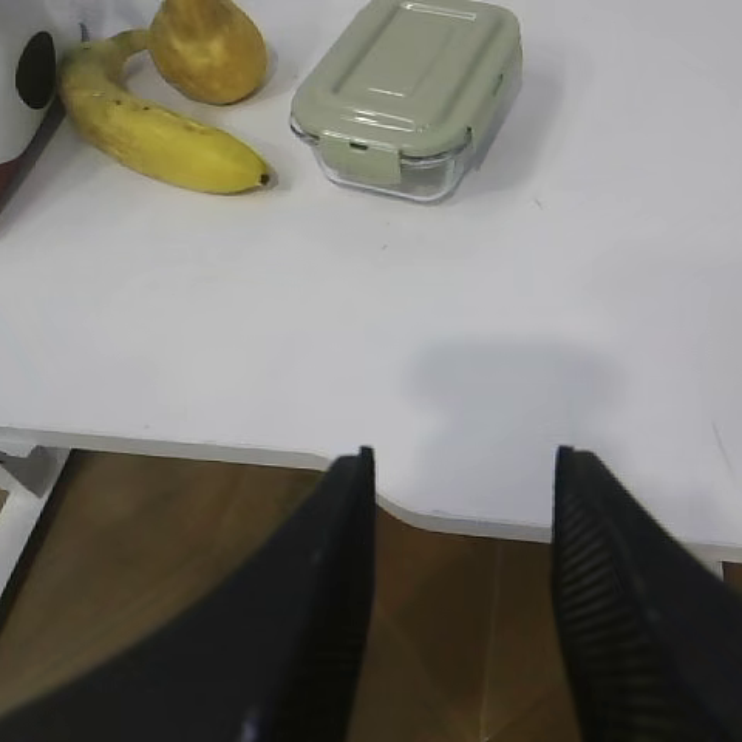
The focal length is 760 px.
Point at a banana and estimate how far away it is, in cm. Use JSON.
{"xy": [147, 130], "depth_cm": 44.1}
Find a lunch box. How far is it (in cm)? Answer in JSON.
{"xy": [410, 93], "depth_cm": 41.6}
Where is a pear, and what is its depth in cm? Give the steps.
Pixel: (209, 51)
Endpoints: (149, 53), (269, 53)
Size in the image = 269 − 149 = 120 px
Actual size ≈ 7.4 cm
Depth = focal length × actual size / size in the image = 760 × 7.4 / 120 = 46.9 cm
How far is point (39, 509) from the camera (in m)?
1.233
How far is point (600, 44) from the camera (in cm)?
53.7
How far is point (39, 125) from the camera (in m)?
0.494
